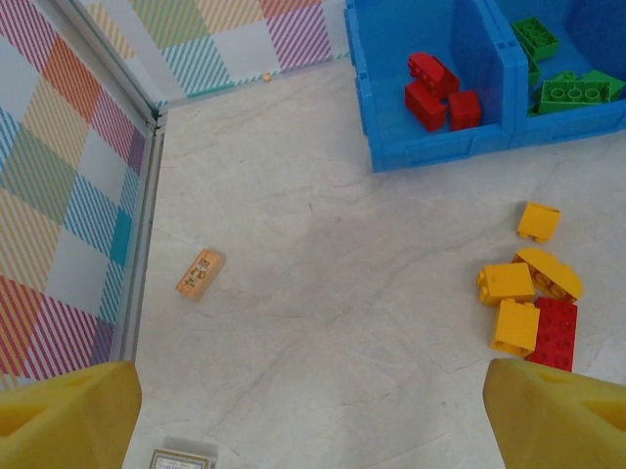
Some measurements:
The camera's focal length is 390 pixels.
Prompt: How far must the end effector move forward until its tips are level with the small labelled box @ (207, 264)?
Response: 0.329 m

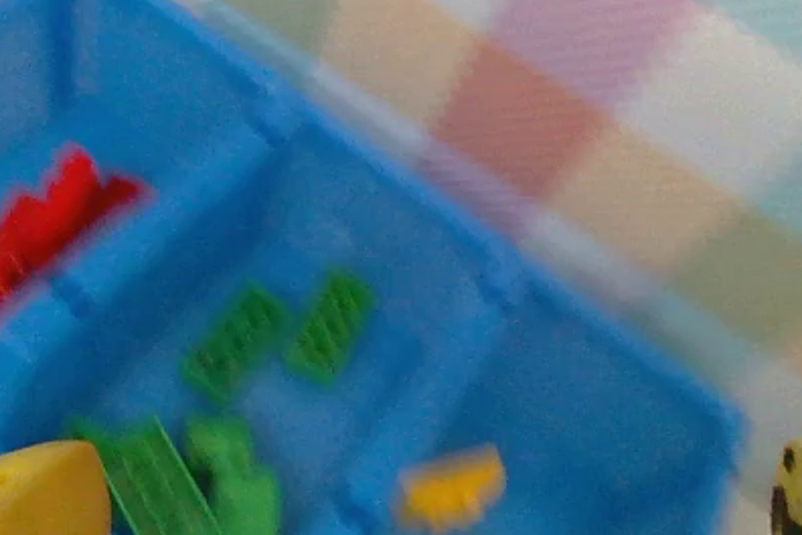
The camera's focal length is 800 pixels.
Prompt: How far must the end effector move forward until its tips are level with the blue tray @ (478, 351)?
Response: 0.247 m

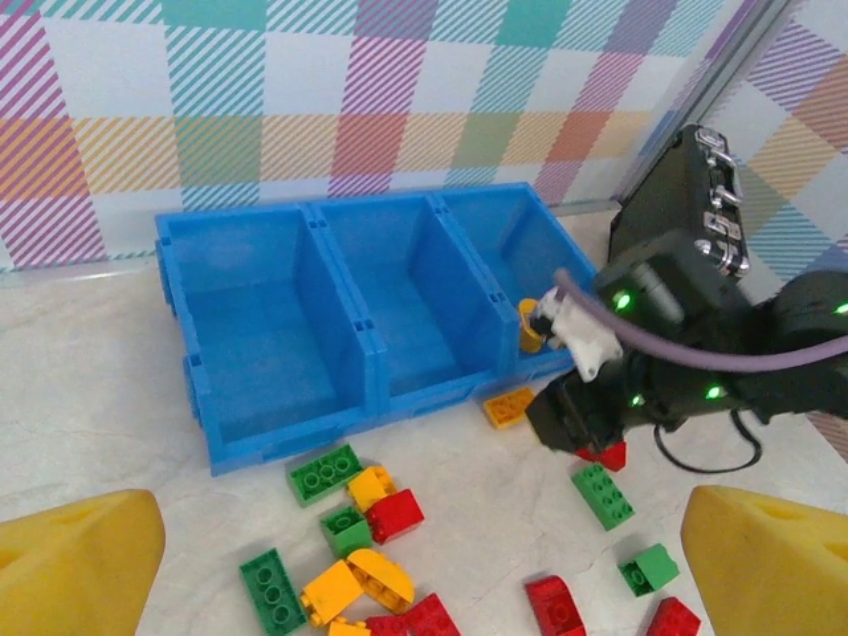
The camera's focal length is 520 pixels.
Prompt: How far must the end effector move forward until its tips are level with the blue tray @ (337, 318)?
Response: 0.392 m

